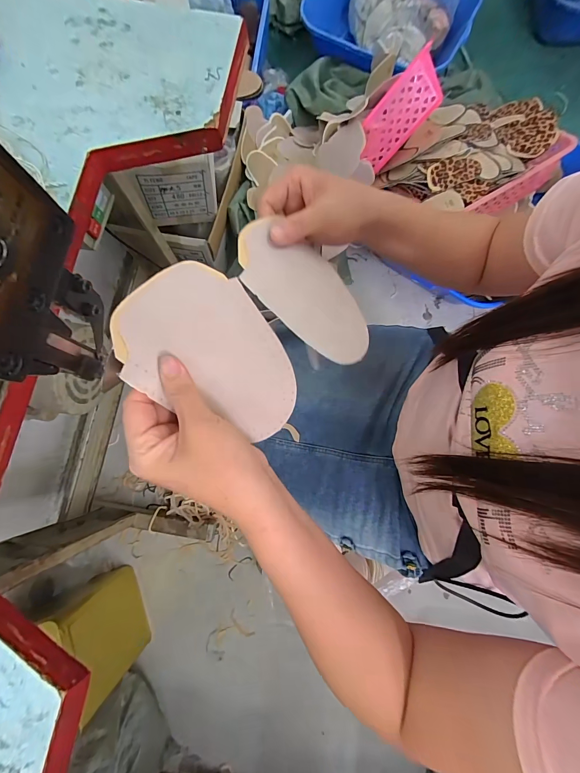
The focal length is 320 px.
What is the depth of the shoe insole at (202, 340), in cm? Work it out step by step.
Edge pixels: (111, 315), (296, 396)
Actual size ≈ 14.8 cm
Apparent size = √((296 - 111)² + (396 - 315)²) = 202 px
Distance from the camera = focal length × actual size / apparent size = 320 × 14.8 / 202 = 23.4 cm
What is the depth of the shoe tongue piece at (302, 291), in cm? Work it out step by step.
Edge pixels: (241, 231), (366, 351)
Actual size ≈ 14.8 cm
Apparent size = √((366 - 241)² + (351 - 231)²) = 173 px
Distance from the camera = focal length × actual size / apparent size = 320 × 14.8 / 173 = 27.4 cm
